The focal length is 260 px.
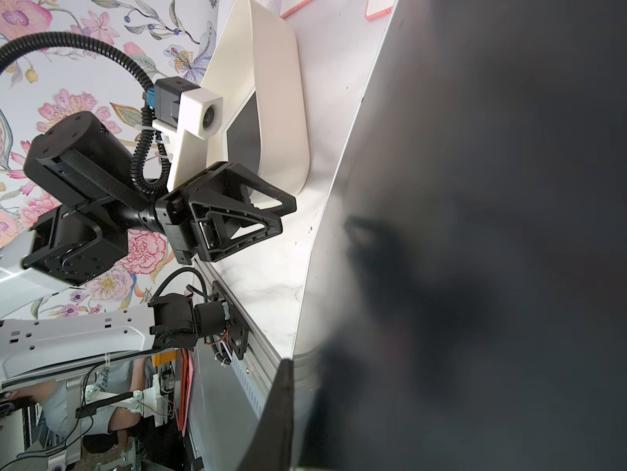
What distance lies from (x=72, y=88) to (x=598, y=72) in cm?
82.1

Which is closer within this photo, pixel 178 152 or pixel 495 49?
pixel 495 49

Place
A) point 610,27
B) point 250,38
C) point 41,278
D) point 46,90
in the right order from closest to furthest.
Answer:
point 610,27 < point 41,278 < point 250,38 < point 46,90

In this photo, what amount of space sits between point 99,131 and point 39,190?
0.563 metres

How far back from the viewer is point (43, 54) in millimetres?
504

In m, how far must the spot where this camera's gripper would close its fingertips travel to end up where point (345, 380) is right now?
0.204

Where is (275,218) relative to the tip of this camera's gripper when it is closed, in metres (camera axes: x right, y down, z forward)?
(-0.028, -0.062, 0.122)

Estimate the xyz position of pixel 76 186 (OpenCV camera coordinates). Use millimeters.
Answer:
(-204, -39, 214)

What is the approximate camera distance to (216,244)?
0.764ft

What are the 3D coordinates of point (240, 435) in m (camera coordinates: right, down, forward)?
(-0.146, 0.368, 0.527)

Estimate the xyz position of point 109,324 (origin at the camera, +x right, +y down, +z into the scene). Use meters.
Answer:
(-0.328, 0.133, 0.410)

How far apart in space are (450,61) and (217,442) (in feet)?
2.670

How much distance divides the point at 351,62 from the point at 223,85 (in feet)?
0.911

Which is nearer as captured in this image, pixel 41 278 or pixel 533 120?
pixel 533 120

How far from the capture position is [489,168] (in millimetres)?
164

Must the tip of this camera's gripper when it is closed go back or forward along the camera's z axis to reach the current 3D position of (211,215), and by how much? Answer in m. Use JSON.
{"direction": "forward", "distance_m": 0.120}

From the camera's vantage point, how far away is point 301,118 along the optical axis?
327mm

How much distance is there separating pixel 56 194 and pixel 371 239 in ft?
0.912

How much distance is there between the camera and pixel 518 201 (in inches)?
6.03

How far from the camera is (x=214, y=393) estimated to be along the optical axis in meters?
0.664

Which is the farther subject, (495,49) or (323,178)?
(323,178)

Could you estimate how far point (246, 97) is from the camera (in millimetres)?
469

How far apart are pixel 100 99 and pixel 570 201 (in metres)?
0.815

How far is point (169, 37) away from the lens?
2.027 ft

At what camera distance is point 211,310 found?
1.750 feet

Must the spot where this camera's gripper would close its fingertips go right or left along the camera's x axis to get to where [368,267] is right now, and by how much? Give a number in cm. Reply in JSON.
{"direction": "right", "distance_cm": 5.4}

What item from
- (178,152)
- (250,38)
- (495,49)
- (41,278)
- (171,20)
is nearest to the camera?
(495,49)
